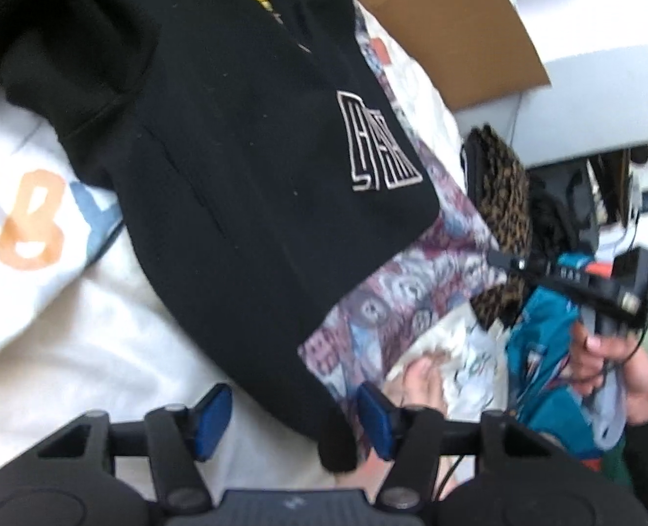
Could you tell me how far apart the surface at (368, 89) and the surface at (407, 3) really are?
12 inches.
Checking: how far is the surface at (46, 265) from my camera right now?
4 inches.
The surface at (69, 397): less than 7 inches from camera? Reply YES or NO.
YES.
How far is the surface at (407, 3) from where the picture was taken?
18 inches.
